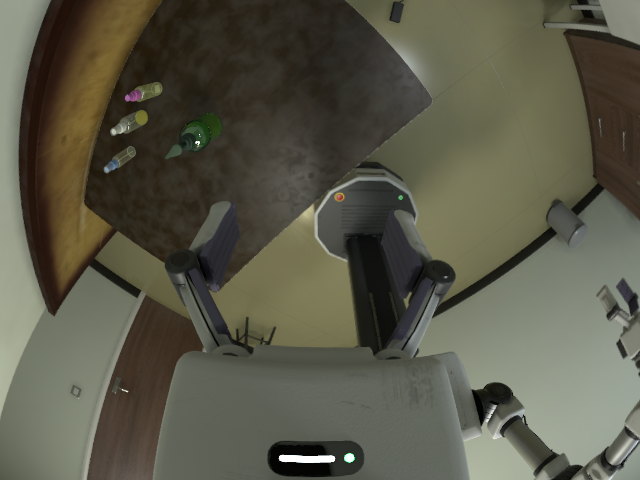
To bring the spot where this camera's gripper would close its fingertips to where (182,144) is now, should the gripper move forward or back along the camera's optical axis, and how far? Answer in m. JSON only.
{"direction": "forward", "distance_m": 0.229}

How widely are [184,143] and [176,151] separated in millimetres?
28

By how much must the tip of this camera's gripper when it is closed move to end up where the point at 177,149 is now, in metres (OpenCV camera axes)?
(-0.236, -0.145, 0.215)

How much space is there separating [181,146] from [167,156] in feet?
0.120

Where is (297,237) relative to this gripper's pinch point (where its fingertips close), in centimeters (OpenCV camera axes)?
(-14.5, -1.0, 150.9)

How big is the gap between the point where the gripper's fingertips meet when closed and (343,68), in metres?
0.431

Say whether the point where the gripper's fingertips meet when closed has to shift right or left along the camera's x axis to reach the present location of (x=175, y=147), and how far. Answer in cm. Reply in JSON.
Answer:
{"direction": "left", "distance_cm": 23.9}

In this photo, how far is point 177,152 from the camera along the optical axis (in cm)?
35.5

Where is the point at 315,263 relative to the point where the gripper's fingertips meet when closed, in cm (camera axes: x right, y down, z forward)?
(-2.8, 17.9, 166.8)

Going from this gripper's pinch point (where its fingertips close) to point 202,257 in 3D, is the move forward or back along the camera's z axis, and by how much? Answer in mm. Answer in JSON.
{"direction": "back", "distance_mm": 40}

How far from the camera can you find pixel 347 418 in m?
0.043

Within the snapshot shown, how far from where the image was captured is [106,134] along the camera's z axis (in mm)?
442

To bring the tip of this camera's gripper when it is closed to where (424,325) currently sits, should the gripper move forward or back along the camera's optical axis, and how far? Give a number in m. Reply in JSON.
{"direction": "back", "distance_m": 0.051}

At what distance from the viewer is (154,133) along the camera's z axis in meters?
0.465

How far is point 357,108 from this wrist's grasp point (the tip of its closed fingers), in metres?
0.428

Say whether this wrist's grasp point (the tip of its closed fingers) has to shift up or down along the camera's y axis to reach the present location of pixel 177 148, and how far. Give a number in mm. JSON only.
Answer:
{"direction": "up", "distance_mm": 147}

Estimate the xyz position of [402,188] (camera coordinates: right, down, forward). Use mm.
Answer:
(398, -249, 1136)

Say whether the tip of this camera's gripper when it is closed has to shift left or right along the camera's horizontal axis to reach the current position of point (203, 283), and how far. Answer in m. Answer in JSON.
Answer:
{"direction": "left", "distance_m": 0.039}

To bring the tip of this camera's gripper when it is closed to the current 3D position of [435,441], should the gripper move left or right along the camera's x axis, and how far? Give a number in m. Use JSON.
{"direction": "right", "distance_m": 0.030}
